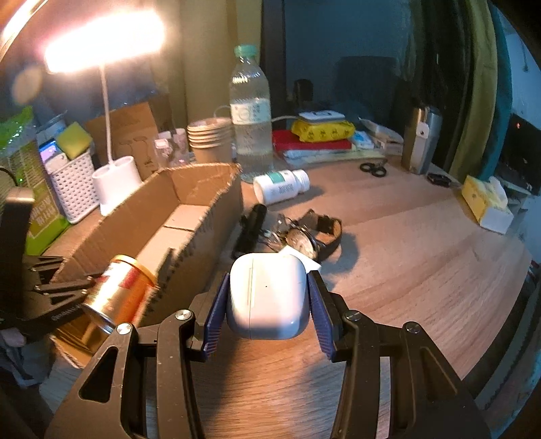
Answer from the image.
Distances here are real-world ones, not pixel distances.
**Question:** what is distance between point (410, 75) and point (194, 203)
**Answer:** 1057 millimetres

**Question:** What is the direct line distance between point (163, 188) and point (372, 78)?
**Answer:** 776 millimetres

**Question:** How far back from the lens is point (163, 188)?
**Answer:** 274 millimetres

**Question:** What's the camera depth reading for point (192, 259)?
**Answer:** 157 millimetres

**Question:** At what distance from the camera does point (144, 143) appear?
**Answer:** 333 millimetres

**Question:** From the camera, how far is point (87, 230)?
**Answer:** 268 millimetres

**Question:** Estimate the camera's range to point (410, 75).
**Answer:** 609 millimetres

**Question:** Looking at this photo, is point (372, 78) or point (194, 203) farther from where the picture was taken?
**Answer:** point (372, 78)

